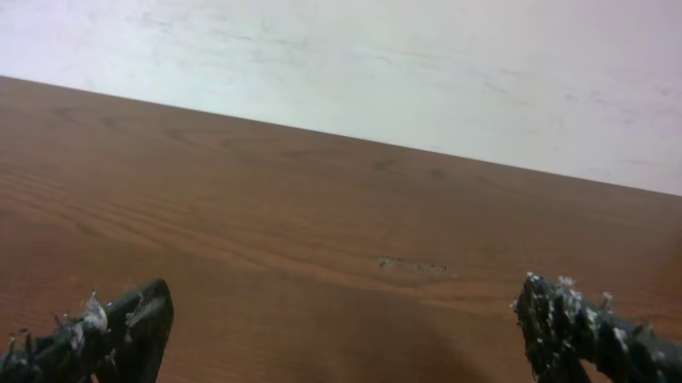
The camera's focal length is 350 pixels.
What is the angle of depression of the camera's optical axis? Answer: roughly 34 deg
